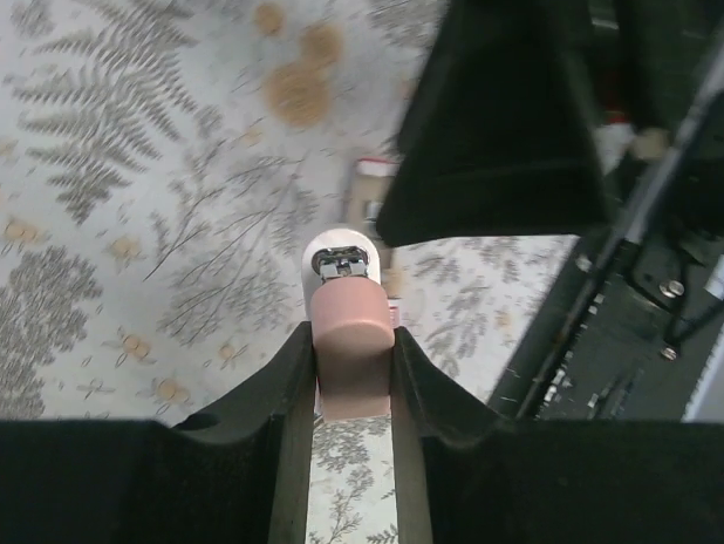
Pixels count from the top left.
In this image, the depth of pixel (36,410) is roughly 27 centimetres.
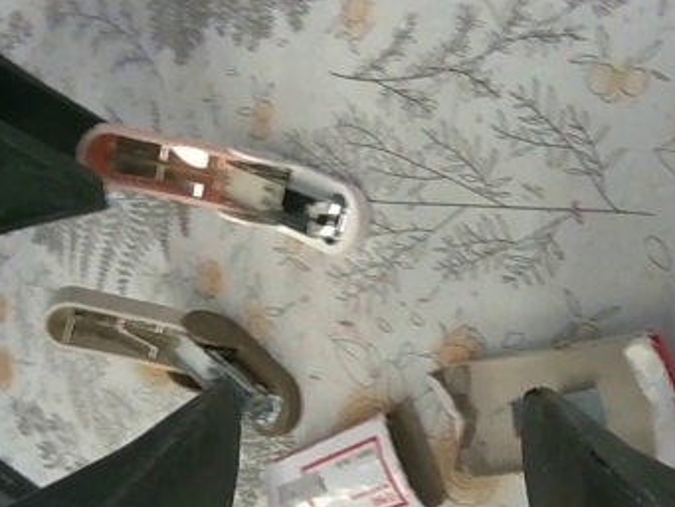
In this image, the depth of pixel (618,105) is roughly 22 centimetres.
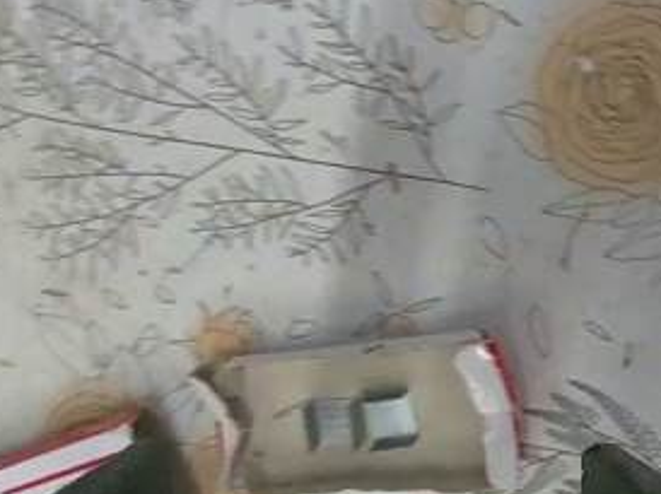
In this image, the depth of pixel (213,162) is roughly 24 centimetres.
